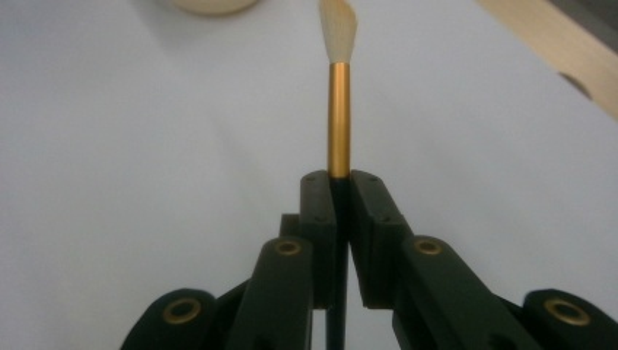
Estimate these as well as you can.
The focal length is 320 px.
the spot at pixel (503, 75) camera distance: 25.2 cm.
the gold ferrule at (337, 121) z-depth: 8.6 cm.
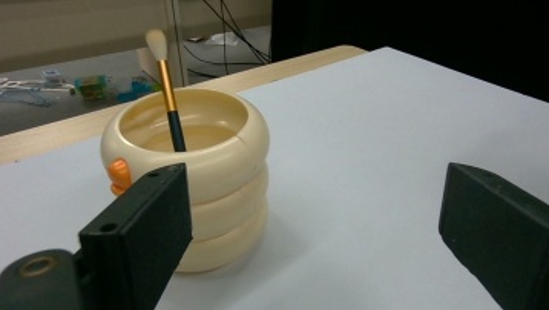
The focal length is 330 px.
the spot at pixel (413, 137) camera distance: 38.4 cm.
the spot at pixel (241, 102) z-depth: 22.8 cm.
